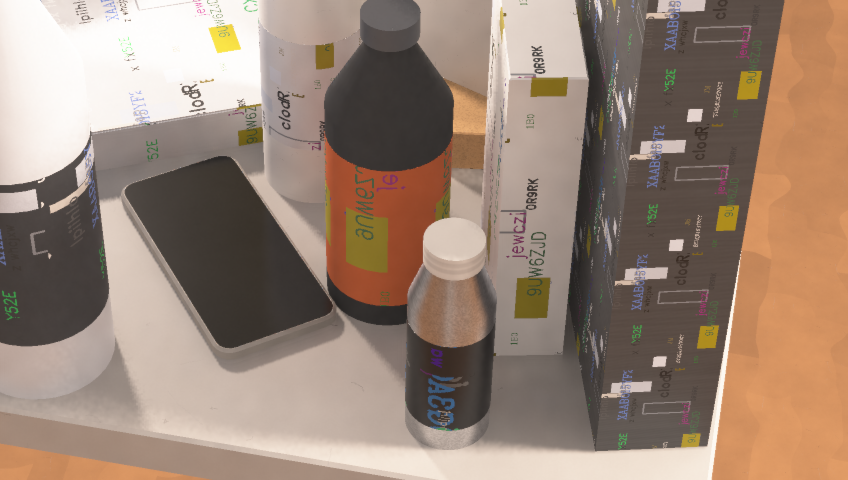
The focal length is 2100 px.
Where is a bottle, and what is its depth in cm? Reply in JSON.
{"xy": [384, 163], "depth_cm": 105.8}
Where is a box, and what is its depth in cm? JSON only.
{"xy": [532, 168], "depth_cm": 103.1}
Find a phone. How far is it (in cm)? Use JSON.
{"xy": [228, 257], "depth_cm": 116.2}
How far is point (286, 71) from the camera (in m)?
1.15
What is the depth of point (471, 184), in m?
1.22
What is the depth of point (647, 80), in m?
0.91
